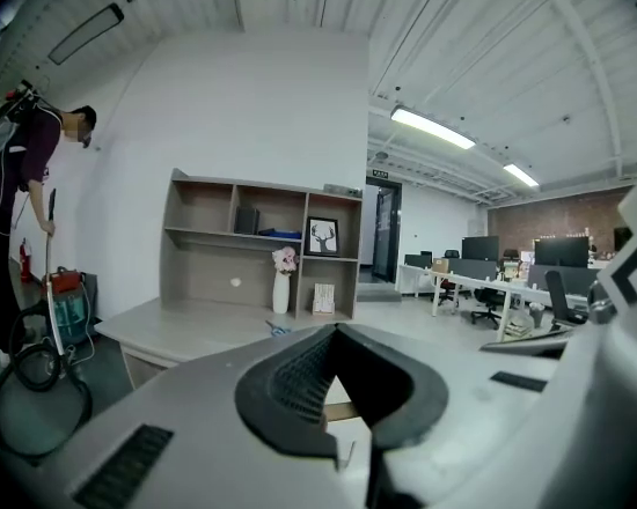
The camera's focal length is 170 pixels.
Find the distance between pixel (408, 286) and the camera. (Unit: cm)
Estimated at 377.9cm.
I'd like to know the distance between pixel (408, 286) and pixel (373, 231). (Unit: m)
Just about 1.596m.
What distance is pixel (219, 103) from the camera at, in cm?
Estimated at 74.9cm.
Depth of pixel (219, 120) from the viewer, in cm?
Its depth is about 75.9cm.
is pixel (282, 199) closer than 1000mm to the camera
Yep.
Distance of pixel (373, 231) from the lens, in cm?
That's 433.6cm.
